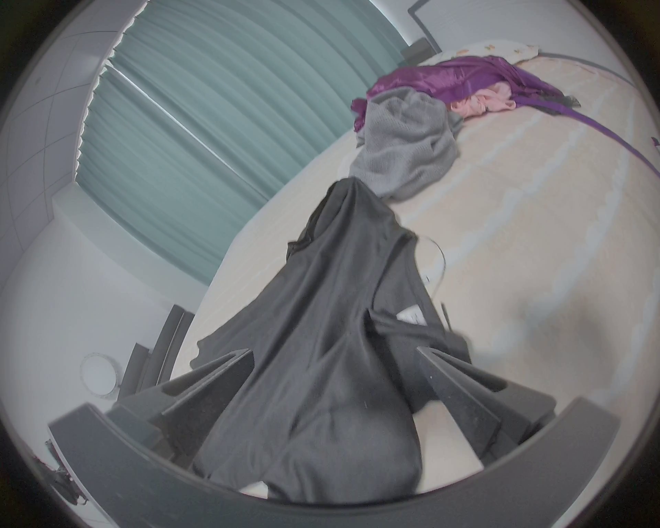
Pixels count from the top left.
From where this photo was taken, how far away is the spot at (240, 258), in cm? about 70.5 cm
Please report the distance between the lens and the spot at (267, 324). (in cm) about 24.5 cm
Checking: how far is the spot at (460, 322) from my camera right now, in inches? about 4.0 in
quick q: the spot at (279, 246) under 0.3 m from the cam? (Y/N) N
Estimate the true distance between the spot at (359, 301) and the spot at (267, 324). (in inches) about 6.1 in
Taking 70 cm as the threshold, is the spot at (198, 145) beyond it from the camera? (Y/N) Y
